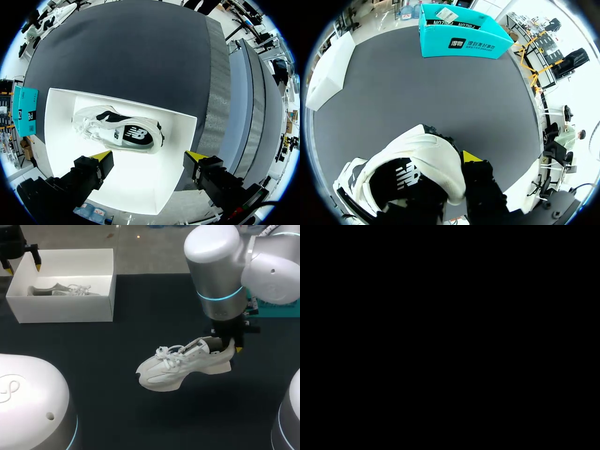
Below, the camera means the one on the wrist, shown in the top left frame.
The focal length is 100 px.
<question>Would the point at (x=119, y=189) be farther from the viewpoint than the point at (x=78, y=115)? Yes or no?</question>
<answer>Yes.</answer>
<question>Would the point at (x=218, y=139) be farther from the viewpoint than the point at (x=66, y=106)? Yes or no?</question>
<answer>Yes.</answer>
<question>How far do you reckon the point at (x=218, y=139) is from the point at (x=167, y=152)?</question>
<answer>0.221 m.</answer>
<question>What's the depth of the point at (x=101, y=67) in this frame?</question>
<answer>0.299 m.</answer>
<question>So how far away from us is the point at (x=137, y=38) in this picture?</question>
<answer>0.295 m.</answer>
